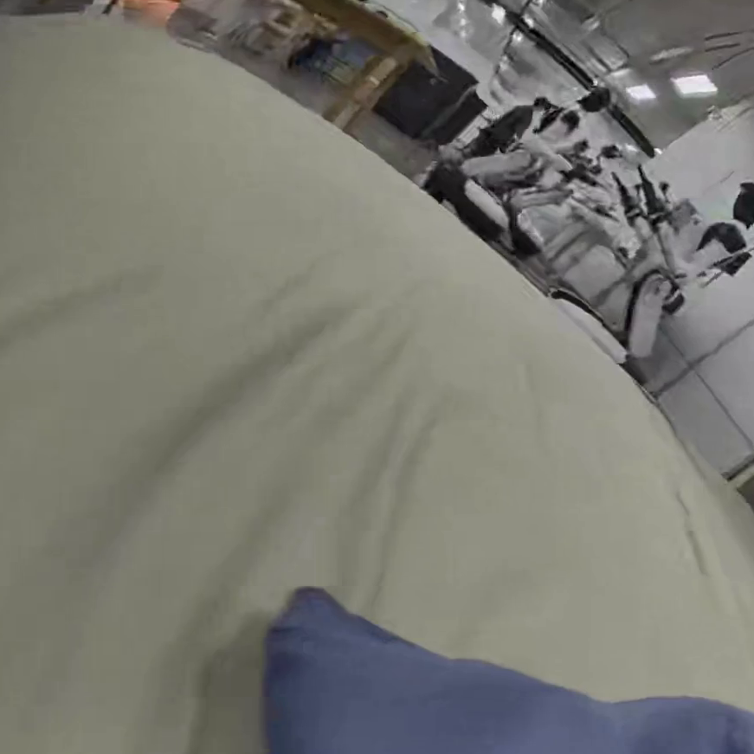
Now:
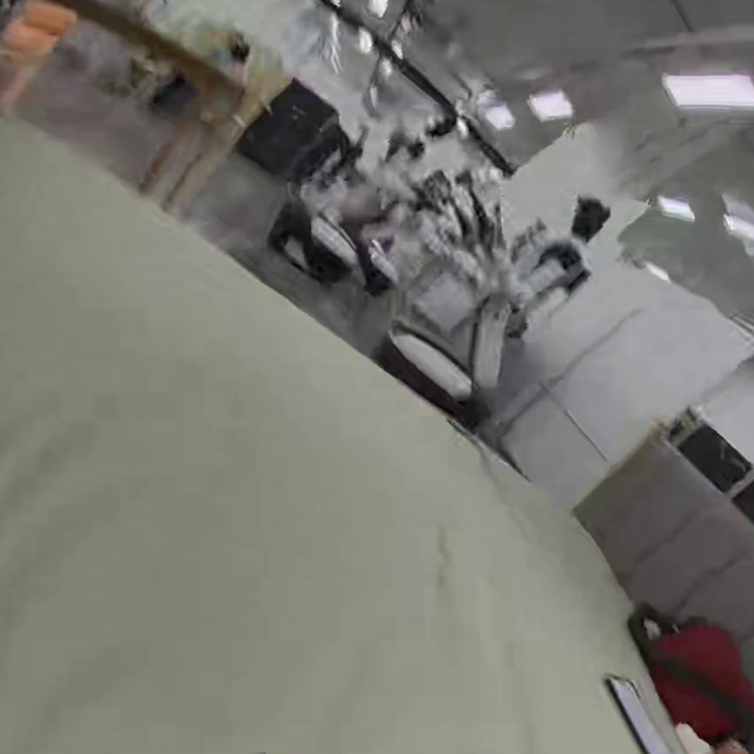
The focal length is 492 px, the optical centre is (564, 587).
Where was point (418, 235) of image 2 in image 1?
[567, 204]
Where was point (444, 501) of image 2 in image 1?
[667, 463]
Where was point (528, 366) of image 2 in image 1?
[675, 341]
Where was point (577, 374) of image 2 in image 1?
[724, 354]
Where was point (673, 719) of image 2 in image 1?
out of view
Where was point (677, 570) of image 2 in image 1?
out of view
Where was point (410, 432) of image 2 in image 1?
[624, 393]
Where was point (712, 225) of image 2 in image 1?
out of view
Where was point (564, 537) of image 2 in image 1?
[741, 513]
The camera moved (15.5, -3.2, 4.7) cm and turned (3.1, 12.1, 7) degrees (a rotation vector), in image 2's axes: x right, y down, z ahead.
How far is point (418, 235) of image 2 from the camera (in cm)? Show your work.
Same point in image 1: (567, 204)
Lens distortion: too large to triangulate
Estimated depth ≈ 369.2 cm
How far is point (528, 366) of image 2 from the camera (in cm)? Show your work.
Same point in image 1: (675, 341)
Lens distortion: too large to triangulate
Estimated depth ≈ 366.0 cm
